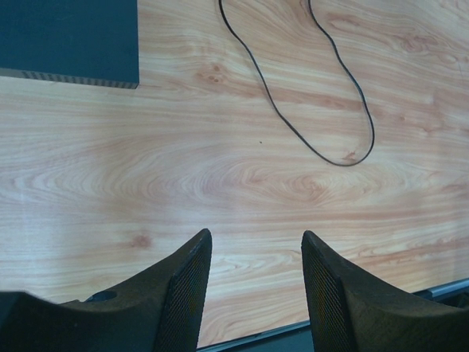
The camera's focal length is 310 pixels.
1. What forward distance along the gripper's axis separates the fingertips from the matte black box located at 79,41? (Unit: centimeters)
Along where the gripper points, the separation between its tips and the matte black box located at 79,41 is 14.5 cm.
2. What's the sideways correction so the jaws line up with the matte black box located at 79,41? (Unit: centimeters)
The lateral move that lines the hand up with the matte black box located at 79,41 is 12.9 cm to the left.
